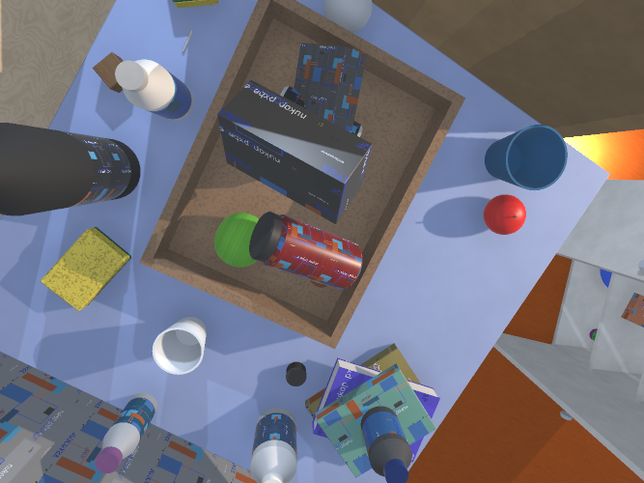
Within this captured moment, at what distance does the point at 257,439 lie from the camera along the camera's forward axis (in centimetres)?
67.5

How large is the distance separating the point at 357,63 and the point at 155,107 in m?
0.25

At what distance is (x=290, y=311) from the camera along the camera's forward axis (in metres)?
0.67

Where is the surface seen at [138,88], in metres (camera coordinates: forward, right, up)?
(0.482, -0.196, 0.164)

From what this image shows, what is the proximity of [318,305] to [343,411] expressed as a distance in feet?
0.54

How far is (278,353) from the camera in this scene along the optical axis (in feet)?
2.38

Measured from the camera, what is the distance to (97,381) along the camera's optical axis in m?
0.71

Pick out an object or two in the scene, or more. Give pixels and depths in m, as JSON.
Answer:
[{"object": "jar", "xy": [305, 251], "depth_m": 0.571}, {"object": "cup", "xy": [181, 346], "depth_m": 0.699}, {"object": "cylinder", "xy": [295, 374], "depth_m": 0.710}, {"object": "box", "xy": [294, 150], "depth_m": 0.492}]

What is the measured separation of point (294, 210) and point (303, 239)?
0.12 meters

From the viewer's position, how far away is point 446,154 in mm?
688

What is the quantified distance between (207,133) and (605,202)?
1253 mm

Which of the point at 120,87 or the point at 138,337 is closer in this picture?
the point at 120,87

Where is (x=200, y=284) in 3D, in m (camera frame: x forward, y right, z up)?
(0.622, -0.169, -0.060)

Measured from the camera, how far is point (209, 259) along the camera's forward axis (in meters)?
0.69

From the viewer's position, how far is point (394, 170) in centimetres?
68.4

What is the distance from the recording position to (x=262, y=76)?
2.134 ft
